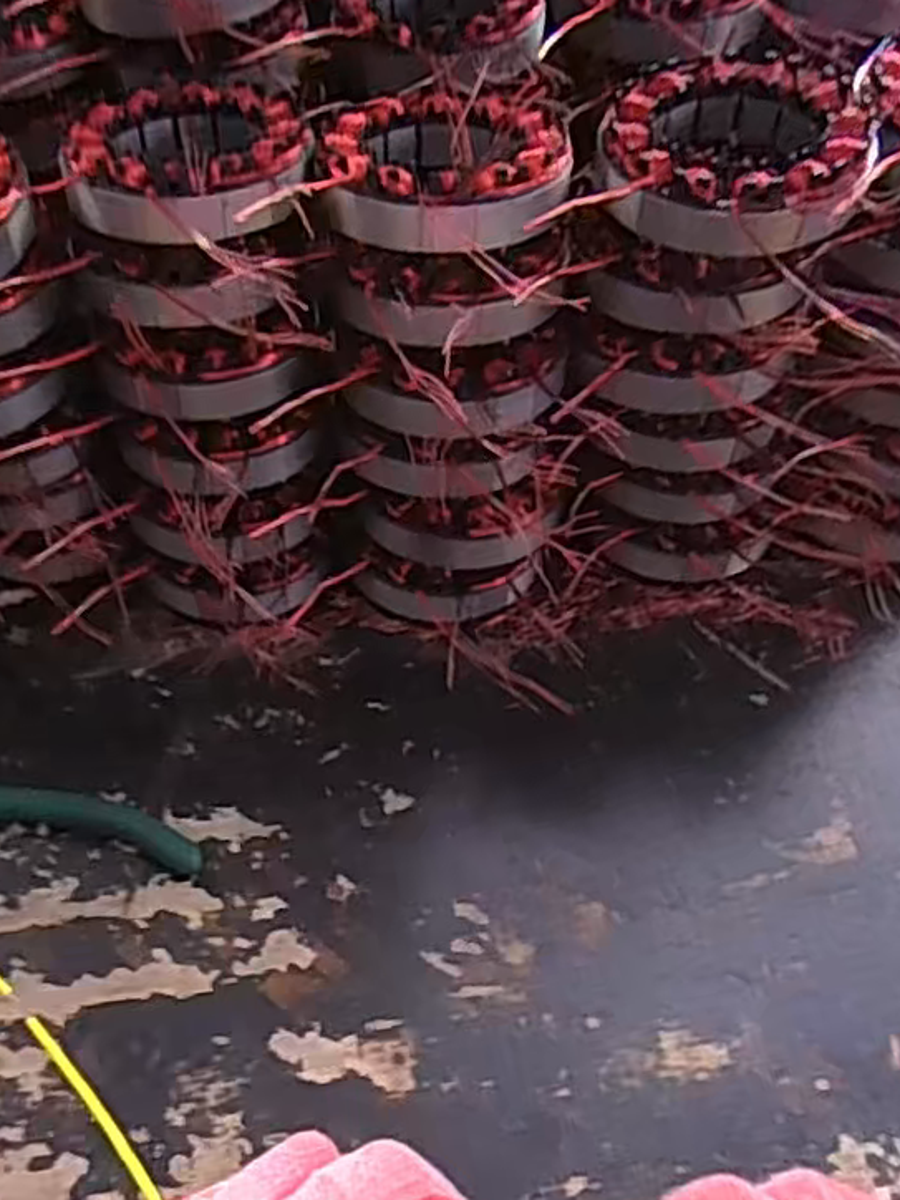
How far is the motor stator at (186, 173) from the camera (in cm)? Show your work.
Opposite edges: (60, 165), (310, 157)
Physical size ≈ 8.7 cm
Size in pixels = √((310 - 60)² + (165 - 157)²) = 250 px
Focal length ≈ 1030 px
Depth = focal length · physical size / size in pixels = 1030 · 8.7 / 250 = 35.8 cm
